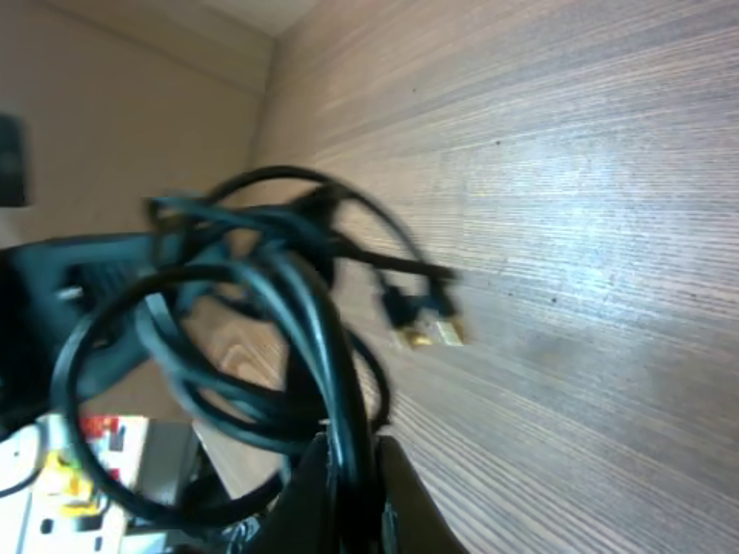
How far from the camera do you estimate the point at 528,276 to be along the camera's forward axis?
13.97 inches

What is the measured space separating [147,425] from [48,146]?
1.49m

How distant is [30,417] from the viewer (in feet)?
0.63

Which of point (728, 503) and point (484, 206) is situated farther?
point (484, 206)

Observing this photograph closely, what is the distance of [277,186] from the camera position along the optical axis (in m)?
0.82

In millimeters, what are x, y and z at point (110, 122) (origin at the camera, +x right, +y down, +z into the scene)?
(-458, -274, 867)

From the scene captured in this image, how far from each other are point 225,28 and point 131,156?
0.30m

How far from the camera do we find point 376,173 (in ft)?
1.83

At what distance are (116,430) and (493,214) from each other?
2124 mm

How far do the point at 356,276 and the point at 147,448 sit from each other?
2080 millimetres

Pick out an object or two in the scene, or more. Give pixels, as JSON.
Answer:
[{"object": "plug", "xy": [404, 310]}]

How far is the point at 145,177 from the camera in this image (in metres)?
0.90

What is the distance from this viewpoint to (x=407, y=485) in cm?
7.1

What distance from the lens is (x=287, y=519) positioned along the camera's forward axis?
62 millimetres

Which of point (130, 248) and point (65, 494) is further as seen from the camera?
point (65, 494)

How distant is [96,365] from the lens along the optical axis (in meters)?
0.19

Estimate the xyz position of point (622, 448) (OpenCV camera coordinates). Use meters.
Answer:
(0.141, 0.095, 0.278)
